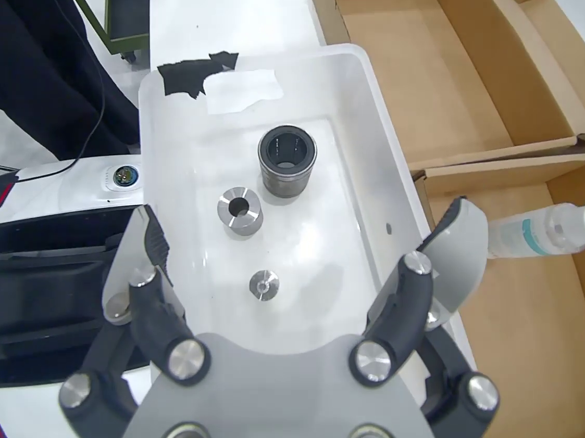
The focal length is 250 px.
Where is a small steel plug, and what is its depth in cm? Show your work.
Position in the image: (264, 284)
Endpoints: (253, 294), (276, 275)
Apparent size = sqrt((276 - 253)^2 + (294 - 275)^2) = 30 px
True size ≈ 2.8 cm
Depth = focal length * true size / apparent size = 250 * 2.8 / 30 = 23.3 cm
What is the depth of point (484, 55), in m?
0.31
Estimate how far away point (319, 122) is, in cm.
29.7
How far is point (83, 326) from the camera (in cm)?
50.5
